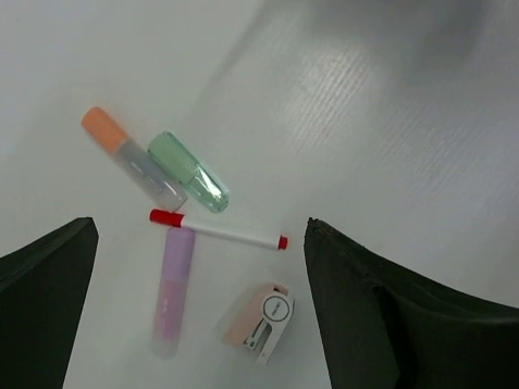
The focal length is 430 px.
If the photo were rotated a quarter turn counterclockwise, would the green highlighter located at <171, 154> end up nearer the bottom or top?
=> bottom
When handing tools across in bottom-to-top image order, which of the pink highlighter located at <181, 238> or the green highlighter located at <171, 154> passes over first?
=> the pink highlighter
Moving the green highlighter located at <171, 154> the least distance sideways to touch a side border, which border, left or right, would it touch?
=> left
